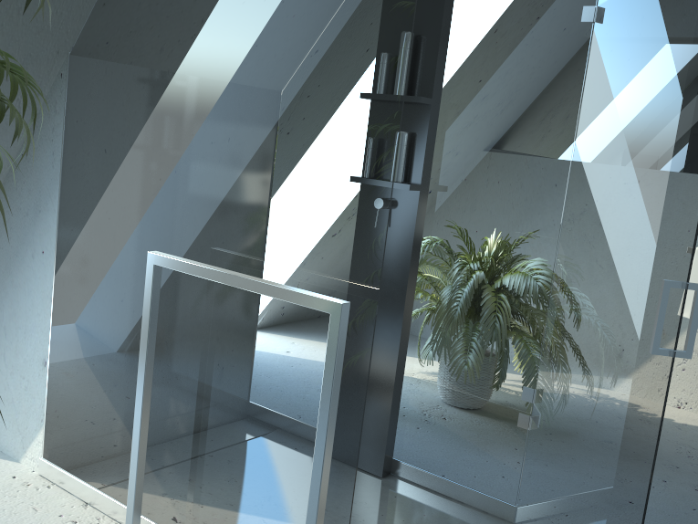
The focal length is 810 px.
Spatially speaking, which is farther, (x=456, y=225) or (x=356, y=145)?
(x=456, y=225)

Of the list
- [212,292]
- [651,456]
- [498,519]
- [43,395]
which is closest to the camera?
[651,456]

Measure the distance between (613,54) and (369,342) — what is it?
1.10 m

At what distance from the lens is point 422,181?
2.83 metres

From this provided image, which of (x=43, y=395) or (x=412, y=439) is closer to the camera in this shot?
(x=43, y=395)

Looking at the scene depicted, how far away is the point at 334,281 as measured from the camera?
6.16 ft

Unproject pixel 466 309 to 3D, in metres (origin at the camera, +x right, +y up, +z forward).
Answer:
(0.40, -0.16, 2.81)

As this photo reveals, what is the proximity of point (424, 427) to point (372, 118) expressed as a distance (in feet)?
4.85

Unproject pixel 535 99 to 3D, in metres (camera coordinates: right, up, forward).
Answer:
(0.59, 0.52, 2.63)

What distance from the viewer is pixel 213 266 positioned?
6.91ft

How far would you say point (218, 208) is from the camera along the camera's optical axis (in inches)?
82.0

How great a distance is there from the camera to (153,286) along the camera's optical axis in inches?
81.2

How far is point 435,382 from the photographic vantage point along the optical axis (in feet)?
9.50

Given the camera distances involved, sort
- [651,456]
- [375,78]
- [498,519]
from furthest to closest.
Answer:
[498,519], [375,78], [651,456]

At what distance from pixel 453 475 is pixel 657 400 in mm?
1310

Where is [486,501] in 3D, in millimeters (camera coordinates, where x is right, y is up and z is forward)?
(469, -818, 2798)

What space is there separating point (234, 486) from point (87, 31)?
138 cm

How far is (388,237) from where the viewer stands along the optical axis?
9.54 ft

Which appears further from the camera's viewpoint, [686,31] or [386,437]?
[386,437]

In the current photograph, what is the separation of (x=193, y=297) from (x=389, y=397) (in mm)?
1043

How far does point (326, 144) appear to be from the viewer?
1871mm

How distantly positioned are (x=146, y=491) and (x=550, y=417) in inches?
47.7

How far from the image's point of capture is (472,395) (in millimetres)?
2815
